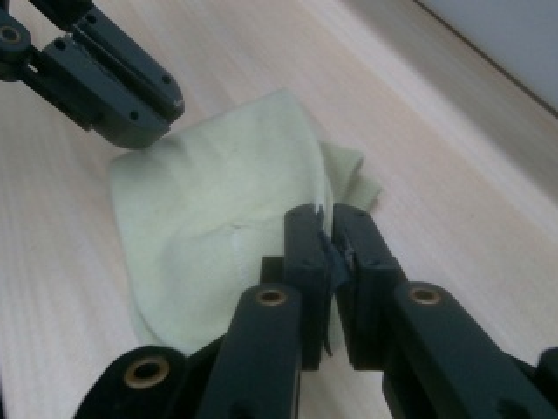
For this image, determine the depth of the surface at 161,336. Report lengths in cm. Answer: 11.9 cm.
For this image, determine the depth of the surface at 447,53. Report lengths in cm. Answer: 18.5 cm.
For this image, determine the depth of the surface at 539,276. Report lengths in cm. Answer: 13.1 cm.
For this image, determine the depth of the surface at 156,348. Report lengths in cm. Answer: 6.2 cm.
